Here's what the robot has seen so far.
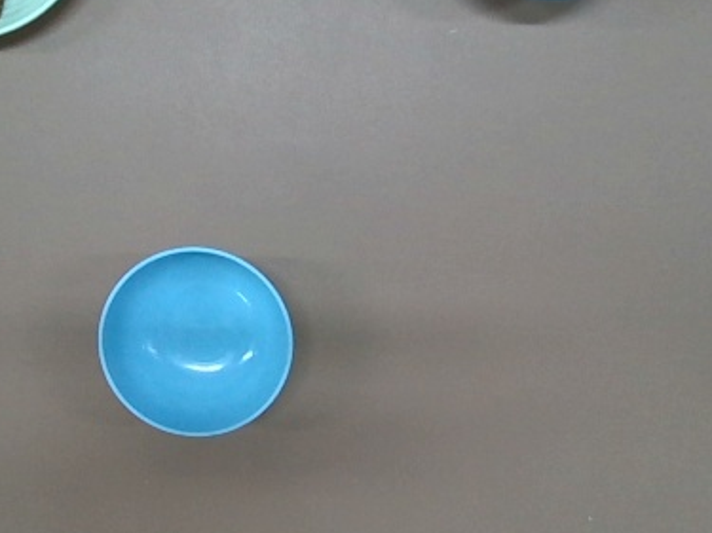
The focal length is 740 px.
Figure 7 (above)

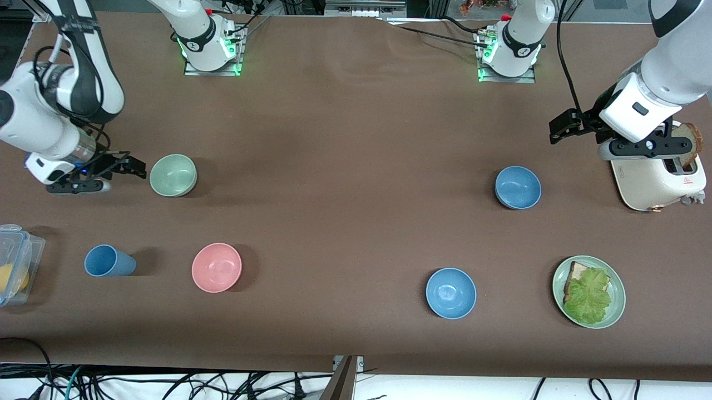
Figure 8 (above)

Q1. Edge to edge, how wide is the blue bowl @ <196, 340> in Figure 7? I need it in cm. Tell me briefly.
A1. Close to 13.7 centimeters.

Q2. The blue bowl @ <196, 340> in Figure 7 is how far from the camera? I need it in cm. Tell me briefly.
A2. It's 55.0 centimeters away.

